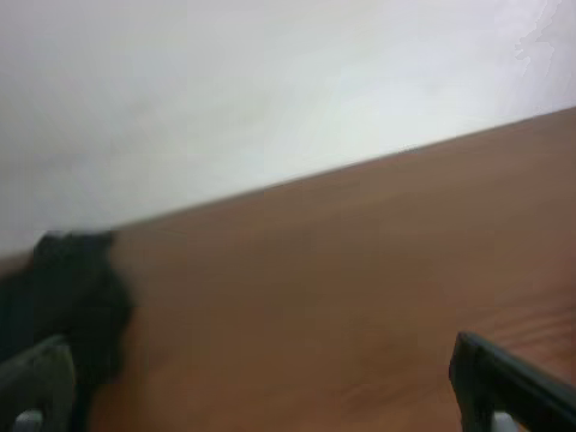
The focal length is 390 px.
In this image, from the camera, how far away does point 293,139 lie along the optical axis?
2.036ft

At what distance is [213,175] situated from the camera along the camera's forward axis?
2.007ft

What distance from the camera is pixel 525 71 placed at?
674 millimetres

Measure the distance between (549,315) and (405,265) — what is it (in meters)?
0.126

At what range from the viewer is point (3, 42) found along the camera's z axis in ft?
1.541

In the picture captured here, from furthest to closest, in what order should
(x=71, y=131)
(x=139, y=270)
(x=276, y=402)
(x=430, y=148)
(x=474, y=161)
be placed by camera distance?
(x=430, y=148), (x=474, y=161), (x=71, y=131), (x=139, y=270), (x=276, y=402)

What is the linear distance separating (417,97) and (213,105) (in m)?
0.330

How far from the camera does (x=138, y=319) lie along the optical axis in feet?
1.277

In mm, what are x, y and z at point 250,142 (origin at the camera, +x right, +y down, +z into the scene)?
(-59, -115, 605)

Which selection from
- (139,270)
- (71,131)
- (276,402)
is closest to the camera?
(276,402)

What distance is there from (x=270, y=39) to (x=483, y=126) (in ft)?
1.333

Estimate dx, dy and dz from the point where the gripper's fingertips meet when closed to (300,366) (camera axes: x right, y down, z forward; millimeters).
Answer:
(16, 87, 219)

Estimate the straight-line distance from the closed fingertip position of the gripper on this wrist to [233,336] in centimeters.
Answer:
27.1

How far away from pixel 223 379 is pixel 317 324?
3.72 inches

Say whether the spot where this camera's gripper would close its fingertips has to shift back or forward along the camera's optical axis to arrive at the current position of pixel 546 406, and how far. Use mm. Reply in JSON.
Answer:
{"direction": "back", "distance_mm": 28}

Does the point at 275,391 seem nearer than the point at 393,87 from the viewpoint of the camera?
Yes

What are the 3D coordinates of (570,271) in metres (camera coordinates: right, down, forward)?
(0.255, 0.051, 0.365)

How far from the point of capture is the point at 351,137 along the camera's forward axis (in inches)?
25.35

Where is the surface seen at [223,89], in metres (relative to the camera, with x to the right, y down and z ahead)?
(-0.094, -0.184, 0.562)

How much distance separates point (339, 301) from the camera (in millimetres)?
373

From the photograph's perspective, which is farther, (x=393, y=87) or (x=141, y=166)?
(x=393, y=87)

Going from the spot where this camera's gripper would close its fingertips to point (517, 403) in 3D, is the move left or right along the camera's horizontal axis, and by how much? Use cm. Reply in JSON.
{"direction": "right", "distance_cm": 4.9}

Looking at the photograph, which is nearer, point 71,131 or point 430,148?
point 71,131

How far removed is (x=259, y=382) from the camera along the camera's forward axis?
305mm

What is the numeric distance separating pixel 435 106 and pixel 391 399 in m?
0.520

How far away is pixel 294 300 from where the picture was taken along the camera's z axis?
0.383 metres

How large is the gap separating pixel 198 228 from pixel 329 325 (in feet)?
0.872
